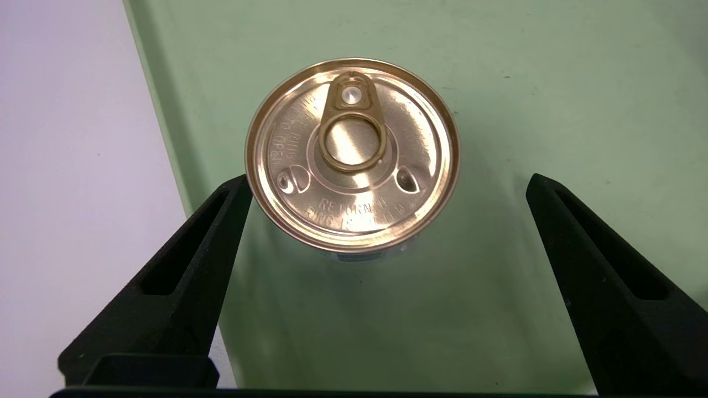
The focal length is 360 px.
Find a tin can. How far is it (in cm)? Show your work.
Location: (352, 141)
Edges: (281, 228), (424, 82)
Apparent size = sqrt((424 - 281)**2 + (228 - 82)**2) = 204 px
Real size ~ 6.6 cm
Distance from the camera = focal length * real size / apparent size = 360 * 6.6 / 204 = 11.6 cm
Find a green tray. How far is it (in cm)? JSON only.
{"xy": [568, 79], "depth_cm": 16.0}
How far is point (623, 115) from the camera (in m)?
0.154
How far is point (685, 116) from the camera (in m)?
0.153
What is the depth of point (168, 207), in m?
0.146
